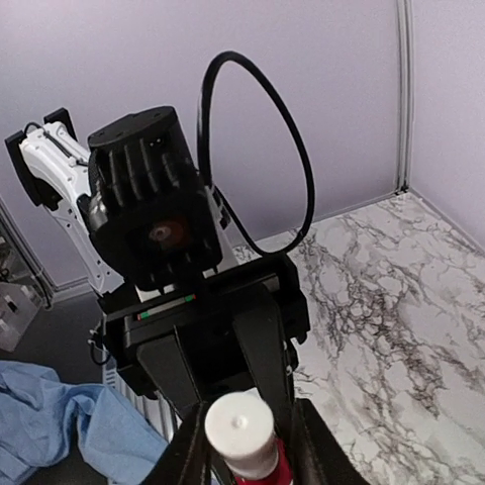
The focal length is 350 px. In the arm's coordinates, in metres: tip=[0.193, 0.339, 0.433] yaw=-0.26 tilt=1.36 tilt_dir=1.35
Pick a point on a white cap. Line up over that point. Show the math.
White cap: pixel (241, 433)
Spot straight below the gripper: below the image
Offset right in the image ~ 0.002 m
Offset up in the image ~ -0.015 m (measured parallel to the ground, though from here the point appears above the landing spot)
Image right, in the arm's axes = (cos(yaw), sin(yaw)) = (cos(-0.26), sin(-0.26)) = (0.966, -0.257)
Image up, in the arm's axes = (-sin(yaw), cos(yaw)) = (0.257, 0.966)
Move = offset right * image right + offset up * image up = 0.002 * (0.966, -0.257) + (-0.015) * (0.257, 0.966) = (-0.002, -0.015) m
Target = tip + move = (0.193, 0.339) + (-0.002, -0.015) = (0.191, 0.324) m
Length of the move = sqrt((-0.002)**2 + (-0.015)**2) = 0.015 m
Lined up before the move (within 0.02 m)? 0.015 < 0.02, so yes
